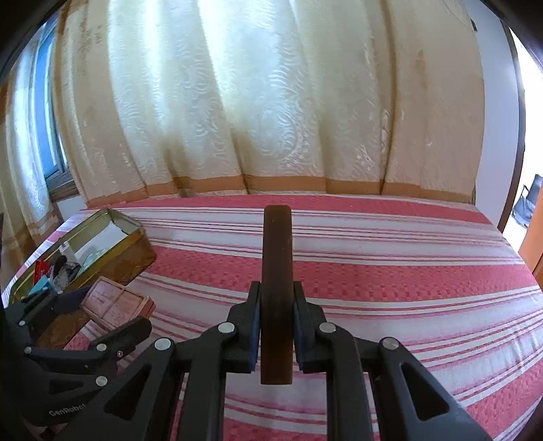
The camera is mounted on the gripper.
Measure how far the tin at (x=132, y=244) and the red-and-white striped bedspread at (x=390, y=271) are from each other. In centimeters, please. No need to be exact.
roughly 30 cm
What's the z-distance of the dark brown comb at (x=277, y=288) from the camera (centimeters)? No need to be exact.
roughly 10 cm
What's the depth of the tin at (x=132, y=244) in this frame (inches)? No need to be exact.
roughly 8 in
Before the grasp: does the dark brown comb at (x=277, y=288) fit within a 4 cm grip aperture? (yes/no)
yes
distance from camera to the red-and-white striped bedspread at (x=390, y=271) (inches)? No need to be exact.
roughly 8 in
